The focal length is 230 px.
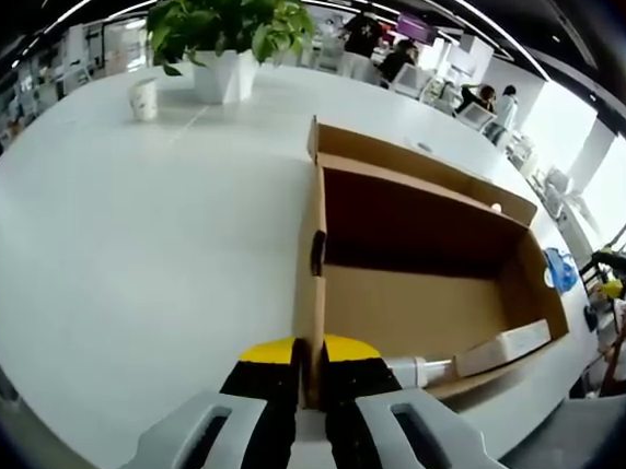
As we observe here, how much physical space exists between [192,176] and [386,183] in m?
0.237

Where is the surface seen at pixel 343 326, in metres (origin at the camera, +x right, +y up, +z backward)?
(0.024, -0.074, -0.176)

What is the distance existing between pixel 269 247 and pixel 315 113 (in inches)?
14.63

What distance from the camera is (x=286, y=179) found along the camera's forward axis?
0.293 metres

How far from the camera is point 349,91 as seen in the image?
0.667 metres

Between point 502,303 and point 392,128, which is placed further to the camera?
point 392,128

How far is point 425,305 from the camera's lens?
202 mm

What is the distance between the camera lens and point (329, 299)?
0.189 m

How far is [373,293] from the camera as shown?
0.200m

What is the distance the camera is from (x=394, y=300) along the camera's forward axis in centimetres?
19.9

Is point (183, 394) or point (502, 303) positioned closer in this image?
point (183, 394)

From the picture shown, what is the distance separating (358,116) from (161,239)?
501 mm

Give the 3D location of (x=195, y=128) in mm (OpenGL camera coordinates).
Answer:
(-209, 189, -342)

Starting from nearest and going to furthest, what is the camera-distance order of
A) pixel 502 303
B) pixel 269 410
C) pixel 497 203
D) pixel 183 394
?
pixel 269 410
pixel 183 394
pixel 502 303
pixel 497 203

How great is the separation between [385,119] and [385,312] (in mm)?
529

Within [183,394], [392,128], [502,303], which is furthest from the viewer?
[392,128]

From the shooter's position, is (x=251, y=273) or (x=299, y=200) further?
(x=299, y=200)

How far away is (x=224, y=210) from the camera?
24.1 cm

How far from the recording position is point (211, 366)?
0.143 meters

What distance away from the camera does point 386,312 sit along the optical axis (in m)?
0.190

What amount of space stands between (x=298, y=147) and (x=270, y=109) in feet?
0.534

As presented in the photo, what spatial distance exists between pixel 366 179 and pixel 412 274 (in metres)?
0.117

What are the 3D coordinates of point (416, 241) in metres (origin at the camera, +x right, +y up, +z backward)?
(0.101, -0.006, -0.209)
